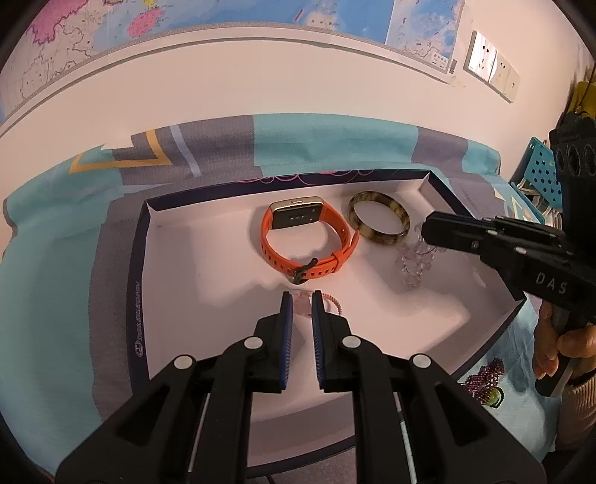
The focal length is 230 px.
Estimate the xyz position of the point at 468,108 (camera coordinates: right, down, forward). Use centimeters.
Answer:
(32.4, -25.4, 29.5)

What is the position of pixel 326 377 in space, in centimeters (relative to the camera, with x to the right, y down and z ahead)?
(0.9, 4.5, 6.5)

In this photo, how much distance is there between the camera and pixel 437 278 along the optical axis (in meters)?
0.17

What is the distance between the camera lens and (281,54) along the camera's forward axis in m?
0.18

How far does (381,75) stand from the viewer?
0.23m

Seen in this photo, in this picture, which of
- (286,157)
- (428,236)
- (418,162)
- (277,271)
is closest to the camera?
(428,236)

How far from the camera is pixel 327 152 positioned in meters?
0.28

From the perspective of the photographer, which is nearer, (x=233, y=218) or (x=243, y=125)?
(x=233, y=218)

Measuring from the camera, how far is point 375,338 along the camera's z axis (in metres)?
0.14

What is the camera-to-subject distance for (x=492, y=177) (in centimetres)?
36.2

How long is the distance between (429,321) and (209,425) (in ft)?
0.53

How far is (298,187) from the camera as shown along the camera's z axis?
0.19 metres

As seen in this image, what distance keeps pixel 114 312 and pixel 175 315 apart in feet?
0.17

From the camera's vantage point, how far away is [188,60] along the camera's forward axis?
6.22 inches

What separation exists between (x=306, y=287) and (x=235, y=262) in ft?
0.17

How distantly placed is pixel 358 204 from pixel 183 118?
0.21 m

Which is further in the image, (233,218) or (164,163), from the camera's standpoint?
(164,163)

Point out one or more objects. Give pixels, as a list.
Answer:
- clear crystal bead bracelet (414,264)
- mottled tortoiseshell bangle (380,223)
- purple bead string (484,378)
- teal-and-grey cloth (48,283)
